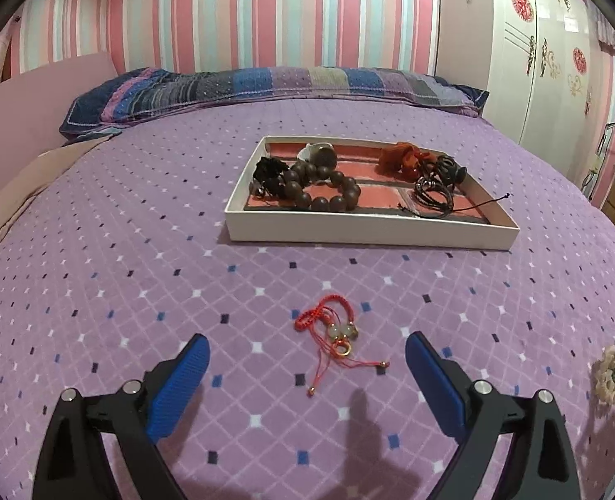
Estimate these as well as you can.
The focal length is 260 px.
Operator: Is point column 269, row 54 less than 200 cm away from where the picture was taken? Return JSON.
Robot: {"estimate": true}
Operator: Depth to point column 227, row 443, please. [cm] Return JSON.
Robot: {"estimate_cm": 11.2}
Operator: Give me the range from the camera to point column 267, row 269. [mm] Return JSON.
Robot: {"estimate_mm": 220}
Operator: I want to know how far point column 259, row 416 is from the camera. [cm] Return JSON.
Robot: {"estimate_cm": 12.7}
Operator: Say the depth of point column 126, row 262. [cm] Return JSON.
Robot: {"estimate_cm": 21.9}
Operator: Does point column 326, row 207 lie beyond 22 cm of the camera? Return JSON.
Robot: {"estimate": true}
